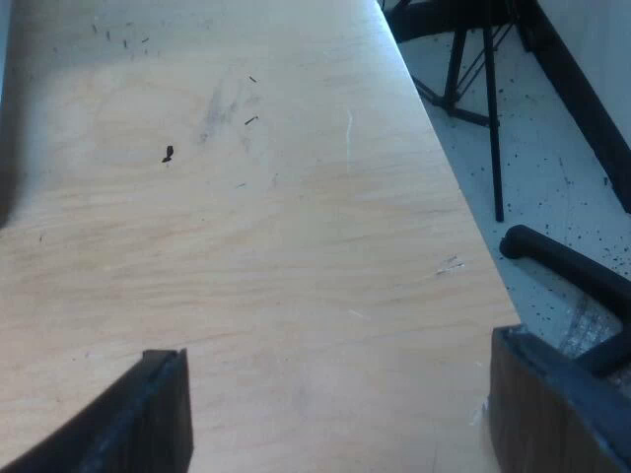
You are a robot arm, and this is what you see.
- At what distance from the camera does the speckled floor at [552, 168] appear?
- around 1318 mm
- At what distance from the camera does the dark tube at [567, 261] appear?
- around 1110 mm
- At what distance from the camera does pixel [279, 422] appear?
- around 278 mm
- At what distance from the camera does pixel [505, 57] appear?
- around 1511 mm
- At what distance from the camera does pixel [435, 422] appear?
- around 274 mm
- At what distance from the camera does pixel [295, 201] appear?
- around 346 mm
